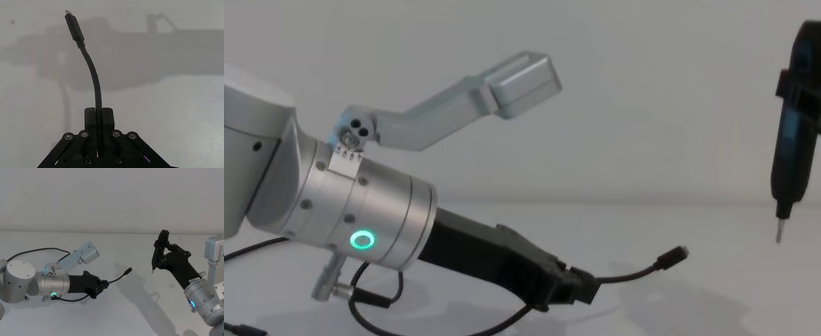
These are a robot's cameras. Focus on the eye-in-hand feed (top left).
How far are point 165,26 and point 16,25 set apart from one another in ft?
0.658

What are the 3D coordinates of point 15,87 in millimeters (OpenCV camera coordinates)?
(-113, 4, 238)

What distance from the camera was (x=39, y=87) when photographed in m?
0.238

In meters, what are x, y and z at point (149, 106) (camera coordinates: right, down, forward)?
(0.040, 0.025, 0.229)

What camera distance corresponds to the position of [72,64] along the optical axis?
0.833 ft

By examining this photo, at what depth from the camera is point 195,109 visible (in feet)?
0.748

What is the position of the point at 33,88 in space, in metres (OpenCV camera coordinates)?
(-0.092, 0.005, 0.237)

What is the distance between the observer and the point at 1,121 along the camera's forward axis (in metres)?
0.217

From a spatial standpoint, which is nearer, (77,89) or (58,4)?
(77,89)

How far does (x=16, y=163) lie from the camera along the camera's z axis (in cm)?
19.9

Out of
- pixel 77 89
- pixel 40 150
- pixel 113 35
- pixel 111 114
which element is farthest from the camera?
pixel 113 35

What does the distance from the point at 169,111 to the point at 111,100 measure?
0.062 metres

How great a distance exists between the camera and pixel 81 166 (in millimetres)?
108

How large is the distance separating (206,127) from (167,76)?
69 millimetres

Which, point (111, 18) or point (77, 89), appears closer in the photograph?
point (77, 89)

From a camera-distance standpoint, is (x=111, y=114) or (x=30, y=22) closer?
(x=111, y=114)

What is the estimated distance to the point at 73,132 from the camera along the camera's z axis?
0.214 m

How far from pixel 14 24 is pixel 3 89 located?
10.4 cm

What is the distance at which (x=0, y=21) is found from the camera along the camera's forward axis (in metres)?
0.289

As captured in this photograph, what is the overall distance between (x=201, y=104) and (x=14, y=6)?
286 millimetres

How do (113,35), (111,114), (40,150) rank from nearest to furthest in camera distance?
(111,114) < (40,150) < (113,35)

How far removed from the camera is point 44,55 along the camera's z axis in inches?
10.26

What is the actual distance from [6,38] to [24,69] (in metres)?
0.061
